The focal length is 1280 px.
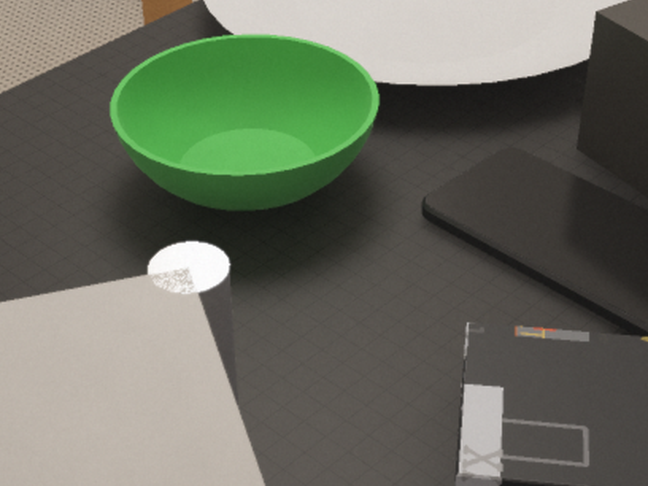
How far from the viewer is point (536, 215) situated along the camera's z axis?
0.578 metres

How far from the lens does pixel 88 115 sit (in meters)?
0.664

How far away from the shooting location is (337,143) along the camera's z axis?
2.025 feet

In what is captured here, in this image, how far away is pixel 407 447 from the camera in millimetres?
477

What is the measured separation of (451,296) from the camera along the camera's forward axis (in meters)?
0.546

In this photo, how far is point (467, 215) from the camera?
0.578 meters

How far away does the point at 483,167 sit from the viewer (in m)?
0.608

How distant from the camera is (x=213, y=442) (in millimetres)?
230
